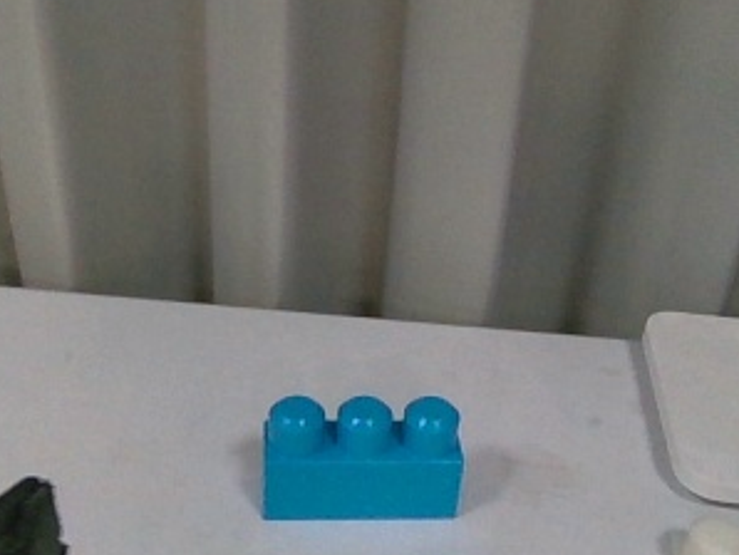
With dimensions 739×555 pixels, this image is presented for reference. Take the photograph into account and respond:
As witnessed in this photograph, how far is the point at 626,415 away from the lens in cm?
59.1

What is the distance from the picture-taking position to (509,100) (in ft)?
2.052

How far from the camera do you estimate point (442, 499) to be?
49.3cm

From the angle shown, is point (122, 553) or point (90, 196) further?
point (90, 196)

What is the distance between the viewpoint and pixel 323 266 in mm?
730

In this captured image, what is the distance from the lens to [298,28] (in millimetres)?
611

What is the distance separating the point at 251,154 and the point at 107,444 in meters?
0.220

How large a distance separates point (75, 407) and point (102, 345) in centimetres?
6.2

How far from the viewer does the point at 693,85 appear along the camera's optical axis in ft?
2.039

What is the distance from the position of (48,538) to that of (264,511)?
41.1 cm

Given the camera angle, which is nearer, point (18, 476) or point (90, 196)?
point (18, 476)

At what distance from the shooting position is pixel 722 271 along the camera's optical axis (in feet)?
2.218

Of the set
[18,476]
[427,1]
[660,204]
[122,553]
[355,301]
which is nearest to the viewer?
[122,553]

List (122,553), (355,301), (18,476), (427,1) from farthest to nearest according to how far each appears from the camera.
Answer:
(355,301) → (427,1) → (18,476) → (122,553)

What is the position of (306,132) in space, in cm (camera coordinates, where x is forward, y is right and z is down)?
(65.6, -4.2, -9.4)

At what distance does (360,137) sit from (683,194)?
8.64 inches

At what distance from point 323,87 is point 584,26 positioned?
170 mm

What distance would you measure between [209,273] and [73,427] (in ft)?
0.767

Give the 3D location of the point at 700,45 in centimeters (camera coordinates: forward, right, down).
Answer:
(60.9, 20.1, -14.0)

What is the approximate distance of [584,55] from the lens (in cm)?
64.9

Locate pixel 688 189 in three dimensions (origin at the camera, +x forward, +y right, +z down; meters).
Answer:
(0.655, 0.209, -0.057)

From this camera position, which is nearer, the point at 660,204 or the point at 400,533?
the point at 400,533

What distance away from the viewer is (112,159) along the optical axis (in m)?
0.681
